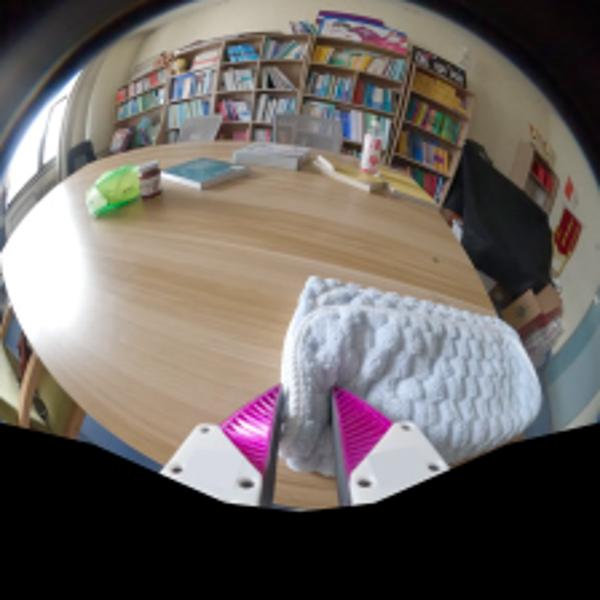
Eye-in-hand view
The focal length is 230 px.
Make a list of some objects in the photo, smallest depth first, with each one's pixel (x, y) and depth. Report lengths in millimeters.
- dark glass jar: [148, 172], 378 mm
- teal book: [199, 172], 514 mm
- white bottle: [370, 148], 623 mm
- gray chair: [290, 129], 1203 mm
- wooden bookshelf: [403, 124], 1404 mm
- gray chair: [202, 127], 1592 mm

